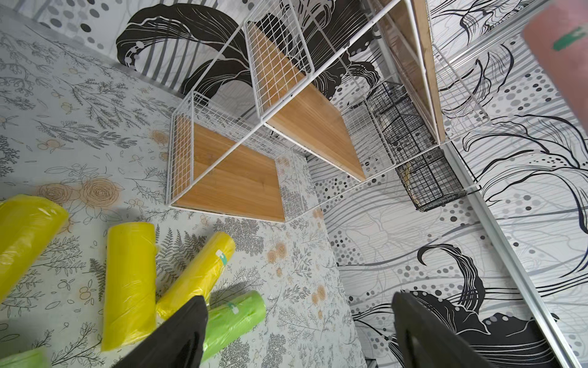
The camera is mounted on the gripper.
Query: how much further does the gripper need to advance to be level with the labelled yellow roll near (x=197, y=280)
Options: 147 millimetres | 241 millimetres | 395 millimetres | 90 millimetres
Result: 147 millimetres
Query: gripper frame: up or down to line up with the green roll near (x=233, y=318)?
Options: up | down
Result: down
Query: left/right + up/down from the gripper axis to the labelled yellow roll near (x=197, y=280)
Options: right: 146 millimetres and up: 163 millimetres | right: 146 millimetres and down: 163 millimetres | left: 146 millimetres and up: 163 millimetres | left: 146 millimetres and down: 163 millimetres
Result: left: 146 millimetres and down: 163 millimetres
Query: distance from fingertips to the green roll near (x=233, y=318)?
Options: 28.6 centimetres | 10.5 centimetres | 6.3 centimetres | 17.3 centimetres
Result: 28.6 centimetres
